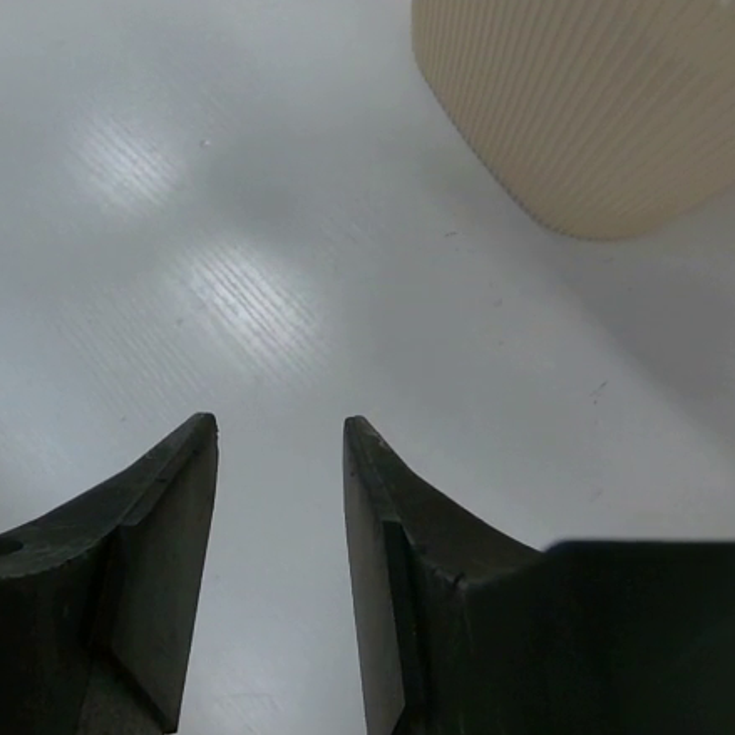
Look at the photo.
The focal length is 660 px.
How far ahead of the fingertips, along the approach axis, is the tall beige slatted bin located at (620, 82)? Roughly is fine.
0.13 metres.

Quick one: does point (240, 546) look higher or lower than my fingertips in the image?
Lower.

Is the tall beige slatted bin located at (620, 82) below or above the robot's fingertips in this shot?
Above.

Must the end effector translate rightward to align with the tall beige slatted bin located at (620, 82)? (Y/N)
Y.

